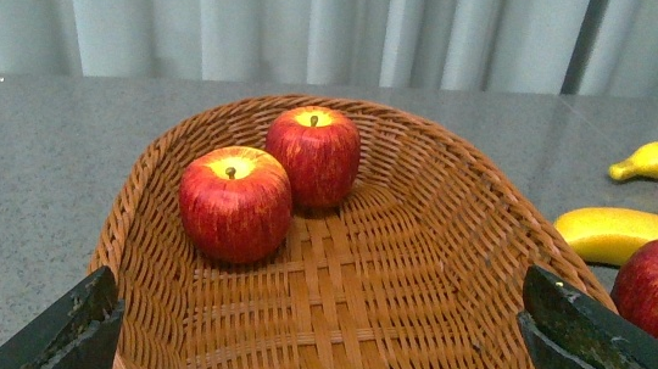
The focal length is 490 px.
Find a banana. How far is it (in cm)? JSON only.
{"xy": [604, 234], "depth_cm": 32.7}
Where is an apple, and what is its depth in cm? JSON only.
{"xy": [234, 189], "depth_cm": 28.1}
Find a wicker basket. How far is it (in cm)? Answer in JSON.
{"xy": [372, 341], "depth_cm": 26.3}
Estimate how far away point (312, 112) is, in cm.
35.7
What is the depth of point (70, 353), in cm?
7.5
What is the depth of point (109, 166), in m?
0.443
